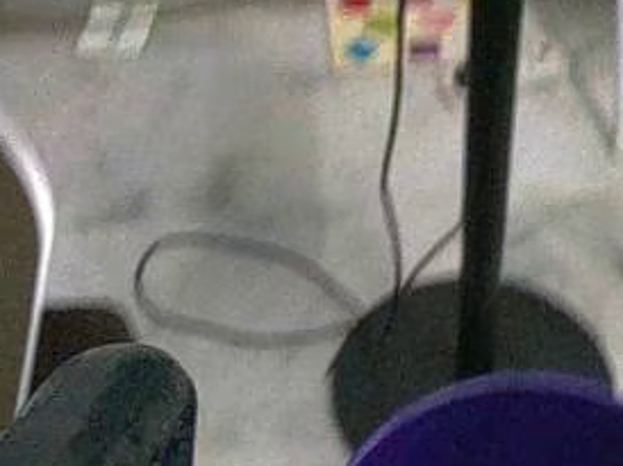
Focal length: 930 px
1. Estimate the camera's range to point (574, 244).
I'd say 107.1 cm.
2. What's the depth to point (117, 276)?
Point (117, 276) sits about 108.1 cm away.
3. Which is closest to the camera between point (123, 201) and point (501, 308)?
Looks like point (501, 308).
